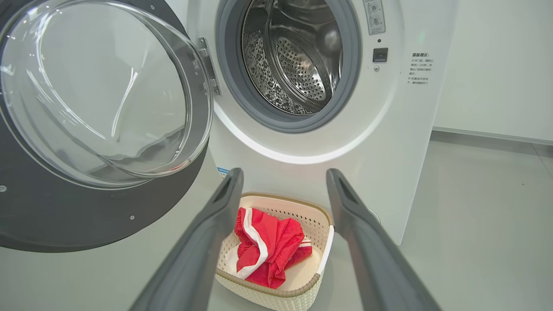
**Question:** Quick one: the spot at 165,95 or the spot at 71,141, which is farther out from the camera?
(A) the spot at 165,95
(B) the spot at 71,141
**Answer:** (A)

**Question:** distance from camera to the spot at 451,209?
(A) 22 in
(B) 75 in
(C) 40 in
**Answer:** (A)

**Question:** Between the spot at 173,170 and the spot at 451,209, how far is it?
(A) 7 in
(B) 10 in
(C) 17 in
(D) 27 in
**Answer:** (D)

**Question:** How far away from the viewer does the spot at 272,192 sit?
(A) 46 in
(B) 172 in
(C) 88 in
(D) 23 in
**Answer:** (D)

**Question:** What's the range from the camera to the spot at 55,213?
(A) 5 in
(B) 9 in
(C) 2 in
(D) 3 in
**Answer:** (B)

